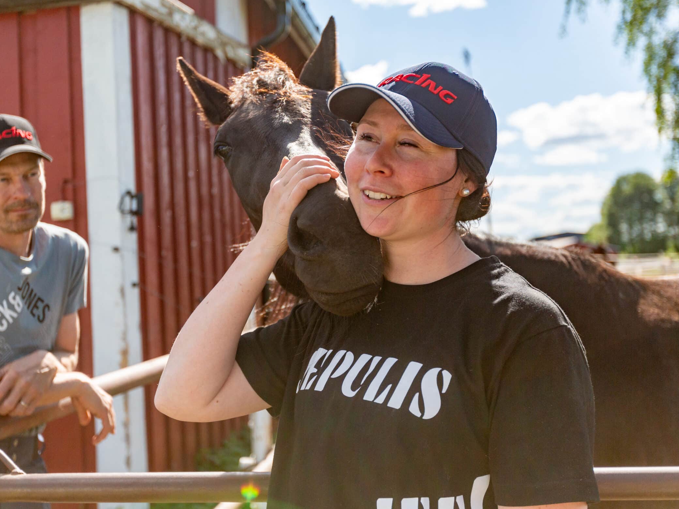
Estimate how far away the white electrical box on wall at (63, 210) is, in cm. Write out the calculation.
Edges: (50, 210), (73, 210)
Physical span ≈ 19.0 cm
Apparent span = 73 - 50 = 23 px
Focal length ≈ 580 px
Depth = focal length × physical span / apparent span = 580 × 19.0 / 23 = 479.1 cm
